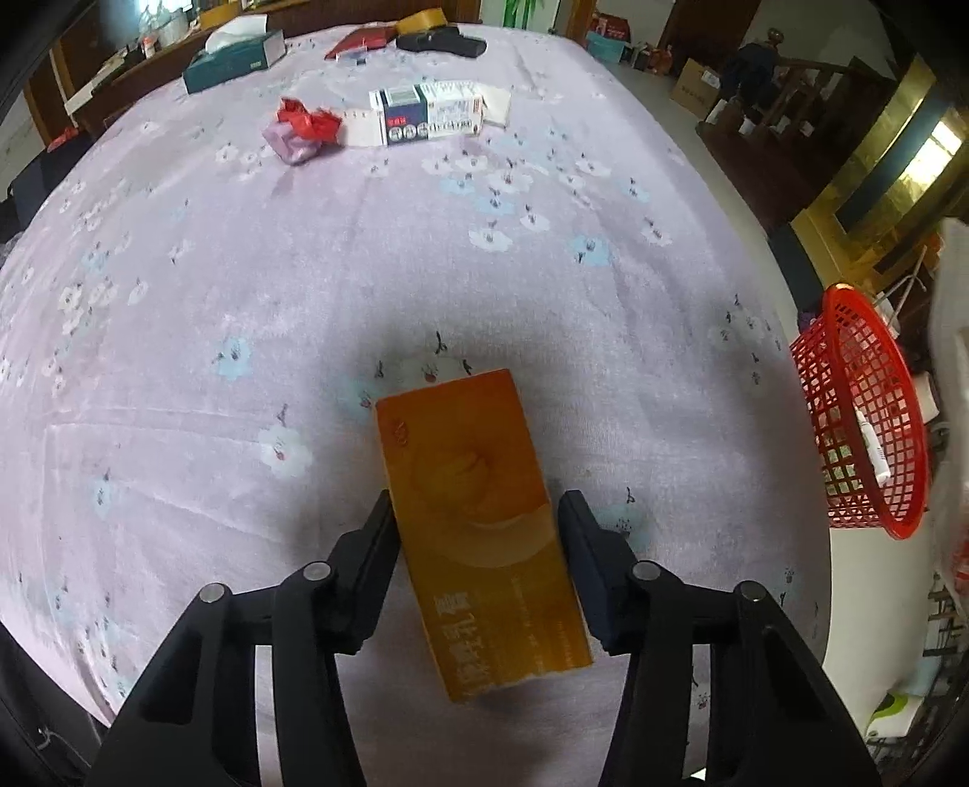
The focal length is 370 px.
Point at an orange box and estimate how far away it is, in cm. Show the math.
Location: (486, 564)
Endpoints: (404, 554), (552, 513)
Apparent size = √((552 − 404)² + (554 − 513)²) = 154 px
True size ≈ 4.3 cm
Distance from the camera = focal length × true size / apparent size = 370 × 4.3 / 154 = 10.3 cm
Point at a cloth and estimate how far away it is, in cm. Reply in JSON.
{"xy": [210, 310], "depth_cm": 15.0}
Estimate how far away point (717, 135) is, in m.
1.78
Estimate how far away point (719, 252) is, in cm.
19.5
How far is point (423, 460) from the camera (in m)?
0.11
